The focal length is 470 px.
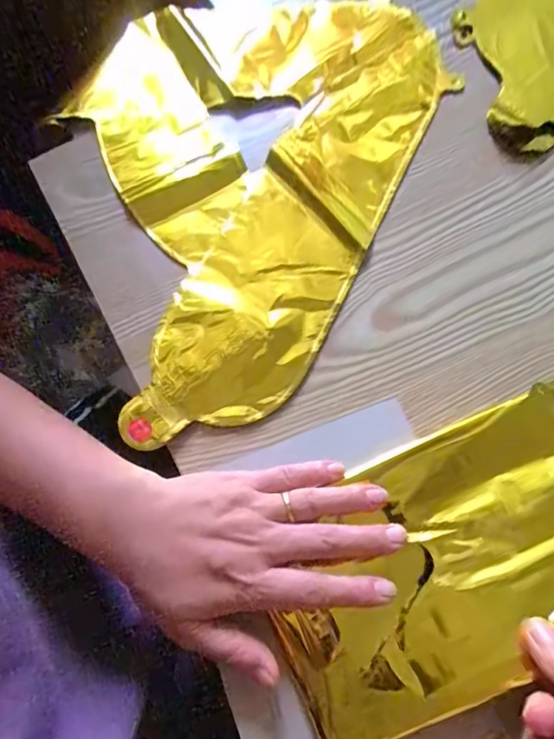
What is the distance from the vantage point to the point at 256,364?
32.2cm

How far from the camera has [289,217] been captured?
36.2cm

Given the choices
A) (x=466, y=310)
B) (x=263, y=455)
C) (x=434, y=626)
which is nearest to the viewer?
(x=434, y=626)

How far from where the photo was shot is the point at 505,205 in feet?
1.22

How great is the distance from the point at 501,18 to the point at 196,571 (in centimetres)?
49.5

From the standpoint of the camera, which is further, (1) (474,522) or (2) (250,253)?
(2) (250,253)

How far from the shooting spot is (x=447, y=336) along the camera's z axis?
1.091ft

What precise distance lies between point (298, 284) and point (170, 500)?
0.583ft

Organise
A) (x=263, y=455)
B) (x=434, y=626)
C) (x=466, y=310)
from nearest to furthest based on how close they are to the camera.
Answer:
1. (x=434, y=626)
2. (x=263, y=455)
3. (x=466, y=310)

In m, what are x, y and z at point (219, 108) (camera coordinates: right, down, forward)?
(-0.047, -0.207, 0.397)

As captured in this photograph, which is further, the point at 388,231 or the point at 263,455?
the point at 388,231

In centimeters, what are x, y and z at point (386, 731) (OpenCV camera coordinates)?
(5.7, 18.9, 23.3)

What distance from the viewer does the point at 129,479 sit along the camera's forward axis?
0.839 feet

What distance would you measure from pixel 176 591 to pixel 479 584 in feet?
0.55

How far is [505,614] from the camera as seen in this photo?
0.805ft

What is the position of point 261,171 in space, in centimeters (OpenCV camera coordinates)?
(-1.3, -14.8, 37.1)

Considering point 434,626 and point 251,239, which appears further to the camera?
point 251,239

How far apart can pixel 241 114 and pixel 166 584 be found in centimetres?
35.7

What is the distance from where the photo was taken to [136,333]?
0.33 metres

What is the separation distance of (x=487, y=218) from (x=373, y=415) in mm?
178

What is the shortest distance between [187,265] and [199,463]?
14.6cm

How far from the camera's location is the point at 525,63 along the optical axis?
415mm

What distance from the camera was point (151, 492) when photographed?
0.25 metres
